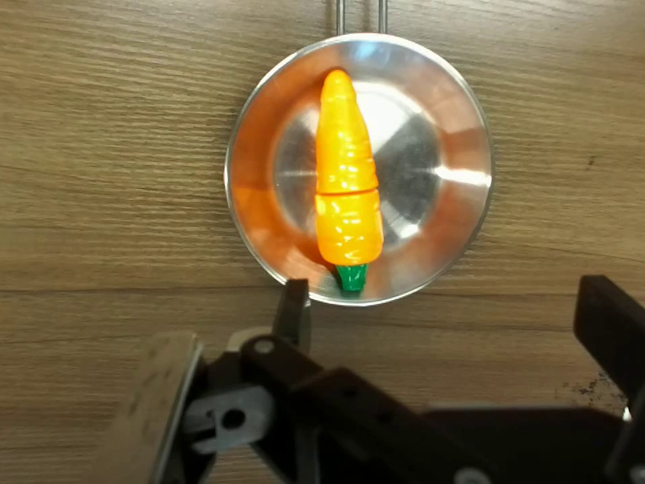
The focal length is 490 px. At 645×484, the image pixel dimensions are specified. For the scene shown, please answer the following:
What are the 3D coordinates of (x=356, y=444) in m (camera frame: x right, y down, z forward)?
(0.006, 0.033, 0.081)

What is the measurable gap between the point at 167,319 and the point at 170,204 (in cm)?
6.8

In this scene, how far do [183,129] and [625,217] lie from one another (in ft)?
0.882

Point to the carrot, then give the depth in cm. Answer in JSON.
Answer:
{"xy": [349, 169], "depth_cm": 24.1}

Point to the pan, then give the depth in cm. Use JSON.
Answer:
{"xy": [463, 222], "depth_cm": 27.3}

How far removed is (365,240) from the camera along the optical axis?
24.7 centimetres

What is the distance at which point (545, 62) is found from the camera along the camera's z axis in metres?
0.269

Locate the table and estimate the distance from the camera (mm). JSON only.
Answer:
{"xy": [74, 202], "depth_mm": 272}

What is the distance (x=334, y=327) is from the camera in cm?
30.4

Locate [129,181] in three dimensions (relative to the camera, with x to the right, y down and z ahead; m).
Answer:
(-0.102, -0.032, 0.270)

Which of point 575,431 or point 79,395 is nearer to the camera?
point 575,431

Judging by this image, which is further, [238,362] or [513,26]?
[513,26]

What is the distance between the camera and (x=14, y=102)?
0.256 metres

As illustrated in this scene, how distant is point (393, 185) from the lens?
27.9 centimetres

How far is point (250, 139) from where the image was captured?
252 mm

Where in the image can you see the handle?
[340,17]

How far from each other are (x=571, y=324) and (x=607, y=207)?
3.13 inches

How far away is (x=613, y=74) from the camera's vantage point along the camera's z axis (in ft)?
0.897

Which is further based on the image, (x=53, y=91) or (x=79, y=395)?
(x=79, y=395)

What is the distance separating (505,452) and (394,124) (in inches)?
8.36

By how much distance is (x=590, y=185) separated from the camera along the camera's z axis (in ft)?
0.955
